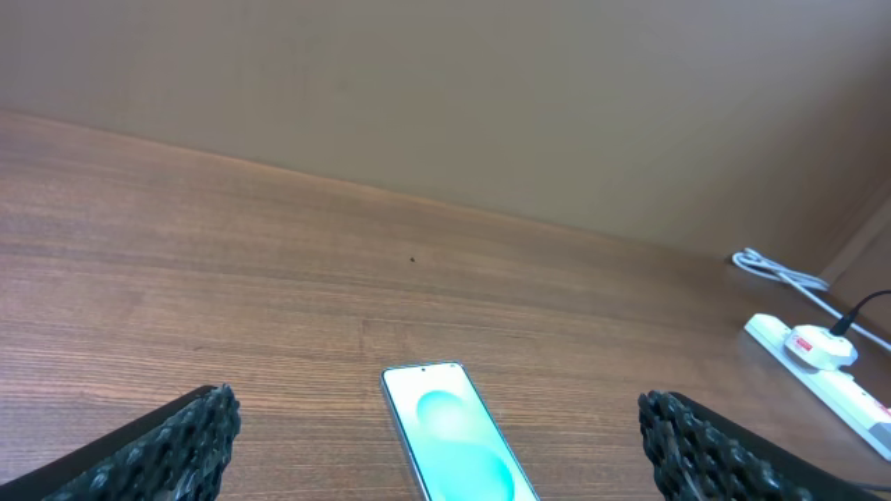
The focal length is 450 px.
### In order to align with the phone, should the arm translate left or right?
right

### Homework: in the wrist camera image, how far above or below the gripper axis is the phone? Report lengths in centimetres. Just the number. Count down as positive.
+17.4

### How far forward, along the gripper's axis, is the phone from the tips of the jaws? Report lengths in centimetres. Just the number.
12.6

